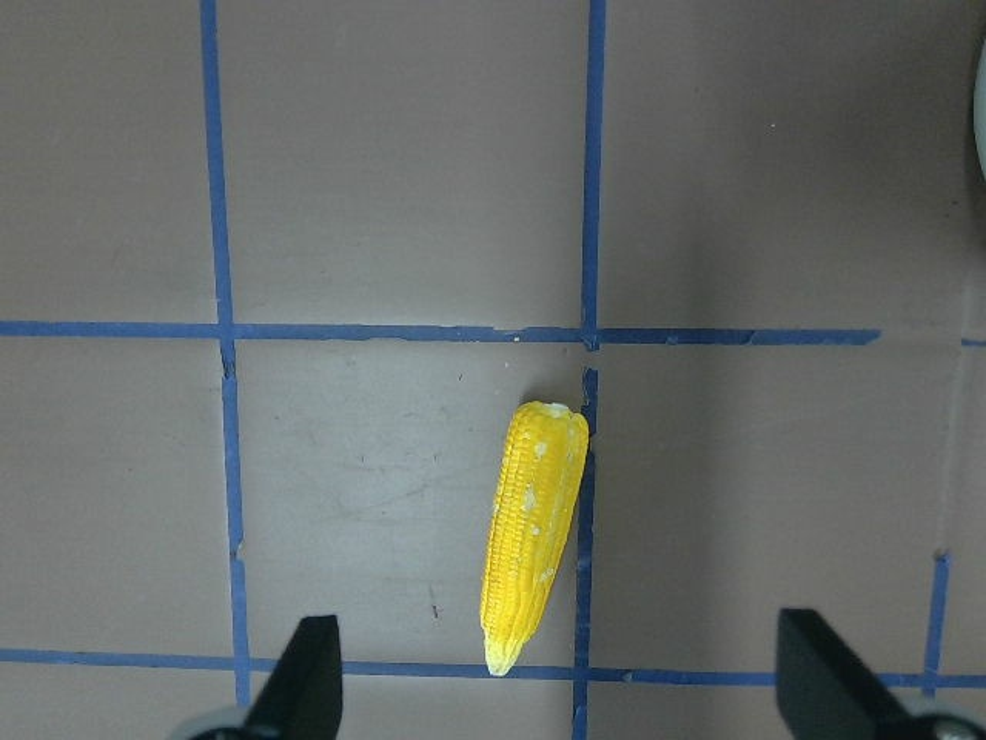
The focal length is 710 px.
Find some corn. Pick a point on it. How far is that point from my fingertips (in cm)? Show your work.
Where the fingertips would meet: at (552, 628), depth ~ 16.0 cm
Corn: at (546, 446), depth ~ 43.3 cm
Ahead = object depth - fingertip depth = 43.3 - 16.0 = 27.3 cm
Right of the fingertips ~ 1.6 cm
Down from the fingertips ~ -1.1 cm
Total distance = sqrt(ahead**2 + right**2 + down**2) = sqrt(27.3**2 + 1.6**2 + (-1.1)**2) = 27.4 cm
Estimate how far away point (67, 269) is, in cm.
47.3
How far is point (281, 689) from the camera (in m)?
0.116
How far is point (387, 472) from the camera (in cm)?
48.8
